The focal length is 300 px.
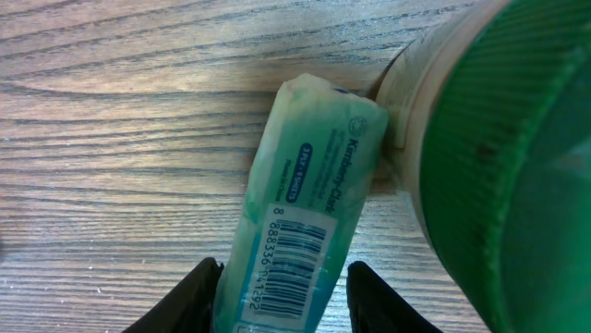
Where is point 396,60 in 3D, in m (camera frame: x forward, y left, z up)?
(0.103, -0.036, 0.036)

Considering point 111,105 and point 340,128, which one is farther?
point 111,105

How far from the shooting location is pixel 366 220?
0.401 feet

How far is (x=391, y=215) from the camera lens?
0.396 feet

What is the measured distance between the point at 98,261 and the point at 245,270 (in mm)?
110

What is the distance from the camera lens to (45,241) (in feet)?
0.46

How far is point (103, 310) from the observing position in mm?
148

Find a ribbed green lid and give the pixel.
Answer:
(517, 158)

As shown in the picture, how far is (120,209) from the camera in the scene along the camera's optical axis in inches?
5.19

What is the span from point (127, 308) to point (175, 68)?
0.12 metres

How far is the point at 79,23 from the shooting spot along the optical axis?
0.11 meters

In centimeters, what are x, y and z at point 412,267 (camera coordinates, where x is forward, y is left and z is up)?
(12.6, -5.0, -4.3)

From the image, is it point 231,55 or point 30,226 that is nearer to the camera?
point 231,55

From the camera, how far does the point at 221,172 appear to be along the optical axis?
0.403 feet

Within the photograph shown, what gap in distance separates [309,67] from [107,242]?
0.393ft

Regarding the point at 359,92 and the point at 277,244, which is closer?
the point at 277,244

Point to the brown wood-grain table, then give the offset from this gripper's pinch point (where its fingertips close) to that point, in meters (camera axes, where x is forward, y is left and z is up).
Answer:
(121, 110), offset (0.025, 0.069, 0.057)

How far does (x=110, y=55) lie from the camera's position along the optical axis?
0.11 m

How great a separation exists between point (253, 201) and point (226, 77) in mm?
64
